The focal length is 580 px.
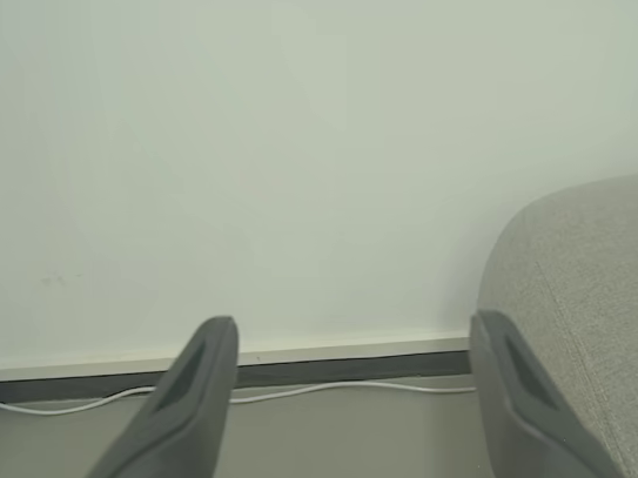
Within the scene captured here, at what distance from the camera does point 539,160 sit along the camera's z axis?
2.262 ft

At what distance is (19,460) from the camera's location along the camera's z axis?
85.0 cm

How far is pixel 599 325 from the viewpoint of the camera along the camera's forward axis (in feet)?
1.15

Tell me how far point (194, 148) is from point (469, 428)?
51.3 cm

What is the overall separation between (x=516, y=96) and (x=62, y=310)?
0.70 metres

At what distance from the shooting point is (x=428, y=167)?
0.71 meters

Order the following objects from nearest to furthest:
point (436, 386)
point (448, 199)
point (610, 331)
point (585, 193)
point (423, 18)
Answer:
point (610, 331)
point (585, 193)
point (423, 18)
point (448, 199)
point (436, 386)

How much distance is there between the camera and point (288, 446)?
790 millimetres

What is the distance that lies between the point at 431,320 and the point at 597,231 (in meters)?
0.41

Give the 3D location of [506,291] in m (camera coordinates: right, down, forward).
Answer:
(0.156, 0.044, 0.475)

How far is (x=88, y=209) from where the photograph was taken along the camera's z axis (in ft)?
2.58

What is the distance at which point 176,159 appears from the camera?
0.74 metres

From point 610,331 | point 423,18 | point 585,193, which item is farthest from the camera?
point 423,18

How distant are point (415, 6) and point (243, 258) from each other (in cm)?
38.7

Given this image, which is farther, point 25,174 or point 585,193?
point 25,174

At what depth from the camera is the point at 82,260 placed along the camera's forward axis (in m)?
0.83

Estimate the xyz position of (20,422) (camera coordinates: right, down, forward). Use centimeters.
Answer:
(-48.3, 29.6, 92.7)

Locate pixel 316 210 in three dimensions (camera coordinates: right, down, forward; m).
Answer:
(-0.005, -0.036, 0.753)

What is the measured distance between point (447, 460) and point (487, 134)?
412 mm

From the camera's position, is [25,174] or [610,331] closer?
[610,331]

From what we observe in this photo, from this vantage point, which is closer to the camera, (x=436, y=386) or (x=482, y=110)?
(x=482, y=110)

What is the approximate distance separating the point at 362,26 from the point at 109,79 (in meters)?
0.30

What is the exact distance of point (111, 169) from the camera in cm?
75.3
